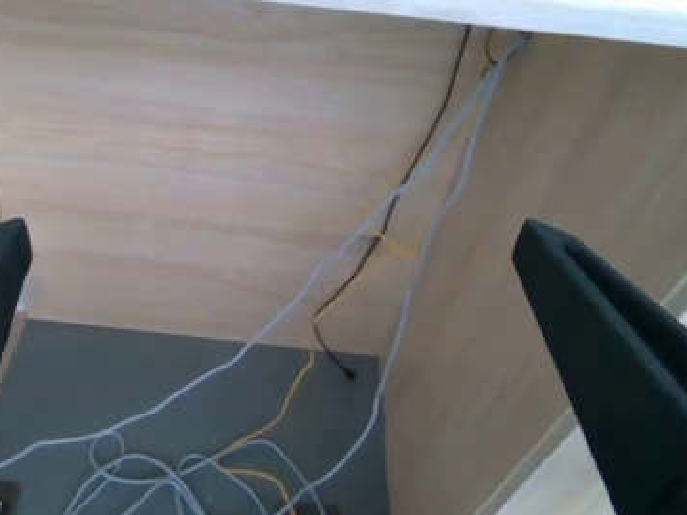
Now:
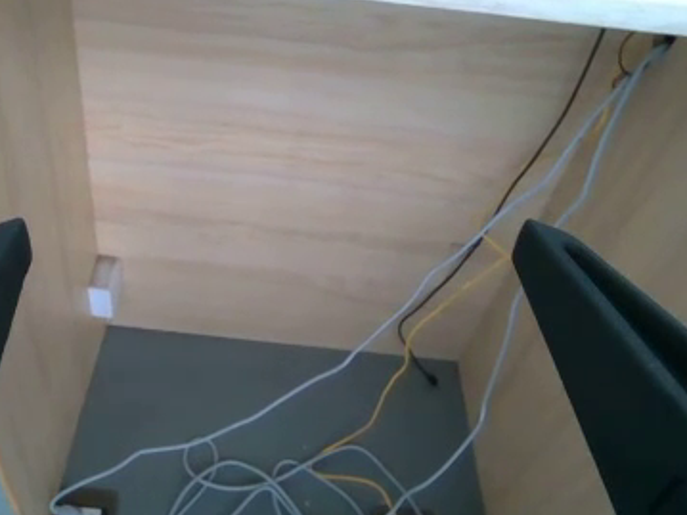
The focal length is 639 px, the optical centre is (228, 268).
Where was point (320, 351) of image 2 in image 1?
[231, 344]
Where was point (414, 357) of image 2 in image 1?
[329, 351]
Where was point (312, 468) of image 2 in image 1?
[218, 462]
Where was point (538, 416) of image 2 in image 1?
[428, 409]
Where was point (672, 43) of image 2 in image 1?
[530, 37]
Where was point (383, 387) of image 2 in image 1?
[292, 381]
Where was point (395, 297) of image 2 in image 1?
[306, 291]
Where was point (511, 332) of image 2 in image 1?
[413, 326]
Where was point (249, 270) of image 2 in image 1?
[158, 264]
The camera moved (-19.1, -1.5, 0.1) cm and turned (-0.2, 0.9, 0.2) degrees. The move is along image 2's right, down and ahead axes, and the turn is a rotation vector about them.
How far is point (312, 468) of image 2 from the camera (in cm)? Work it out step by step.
In image 1: (218, 462)
Lens distortion: small
With the camera's turn undone = (218, 462) rotated by (0.2, -0.9, -0.2) degrees = (209, 460)
Parallax in x = 209 - 312 = -103 px
Pixels from centre = 209 - 228 = -19 px
Depth = (focal length * move right - pixels from centre * move ahead) / parallax = (639 * (-19.1) - (-19) * 0.1) / (-103) = (-12204.9 - (-1.9)) / (-103) = -12203 / (-103) = 118.5 cm
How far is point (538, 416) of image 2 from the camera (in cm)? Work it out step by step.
In image 1: (428, 409)
Lens distortion: small
With the camera's turn undone = (428, 409) rotated by (0.2, -0.9, -0.2) degrees = (417, 405)
Parallax in x = 417 - 538 = -121 px
Pixels from centre = 417 - 228 = 189 px
Depth = (focal length * move right - pixels from centre * move ahead) / parallax = (639 * (-19.1) - 189 * 0.1) / (-121) = (-12204.9 - 18.9) / (-121) = -12223.8 / (-121) = 101.0 cm
